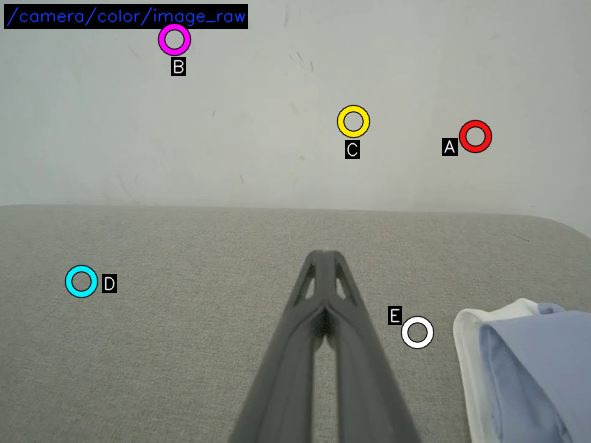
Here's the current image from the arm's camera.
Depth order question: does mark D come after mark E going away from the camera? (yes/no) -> Yes.
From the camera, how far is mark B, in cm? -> 52.1
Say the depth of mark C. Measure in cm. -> 51.9
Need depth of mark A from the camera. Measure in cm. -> 48.6
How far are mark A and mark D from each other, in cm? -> 58.2
